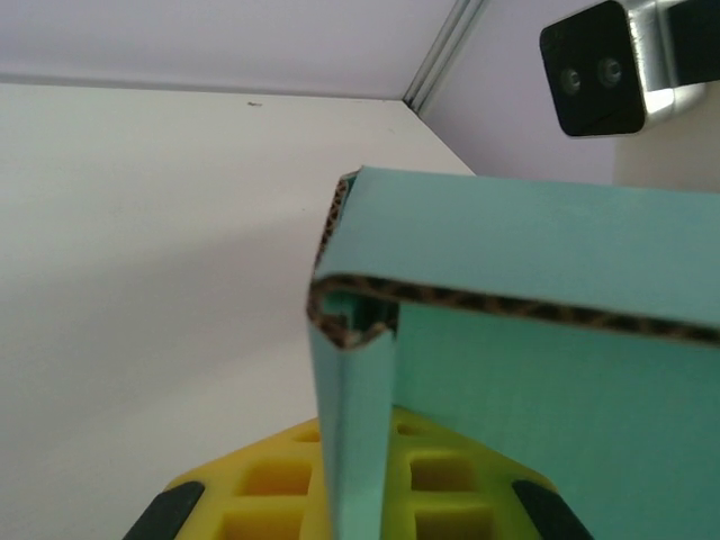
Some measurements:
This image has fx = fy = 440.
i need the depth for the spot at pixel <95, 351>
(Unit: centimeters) 27.3 centimeters.
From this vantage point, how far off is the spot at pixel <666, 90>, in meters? Depth: 0.135 meters.
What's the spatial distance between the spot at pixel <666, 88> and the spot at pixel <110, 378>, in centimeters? My estimate is 30.4 centimeters.
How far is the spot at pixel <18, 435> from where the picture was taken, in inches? Maybe 9.0 inches.
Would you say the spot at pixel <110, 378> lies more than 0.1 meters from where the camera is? Yes
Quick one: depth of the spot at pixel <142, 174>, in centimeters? Around 38.8 centimeters.
